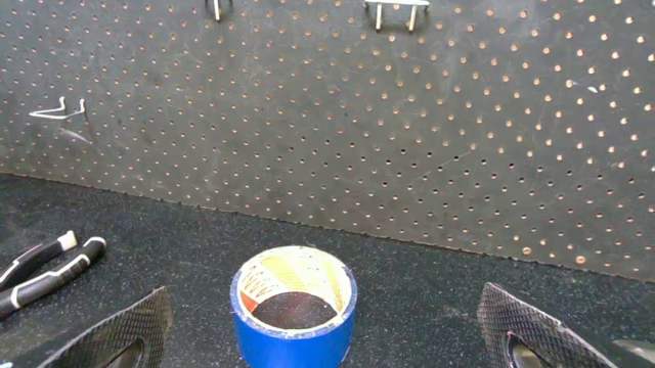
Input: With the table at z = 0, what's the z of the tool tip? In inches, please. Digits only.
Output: 6.3
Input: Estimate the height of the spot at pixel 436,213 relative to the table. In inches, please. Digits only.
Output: 1.6
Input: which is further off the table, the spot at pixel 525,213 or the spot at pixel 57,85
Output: spot at pixel 57,85
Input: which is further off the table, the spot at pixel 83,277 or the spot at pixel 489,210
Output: spot at pixel 489,210
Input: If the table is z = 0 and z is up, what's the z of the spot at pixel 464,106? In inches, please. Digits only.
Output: 6.0
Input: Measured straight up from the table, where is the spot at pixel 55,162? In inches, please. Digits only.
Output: 1.0
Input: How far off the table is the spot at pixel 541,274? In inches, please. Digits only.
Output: 0.0
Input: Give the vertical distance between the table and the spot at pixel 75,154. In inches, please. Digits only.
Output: 1.7
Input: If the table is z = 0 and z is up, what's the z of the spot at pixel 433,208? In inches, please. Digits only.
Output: 1.8
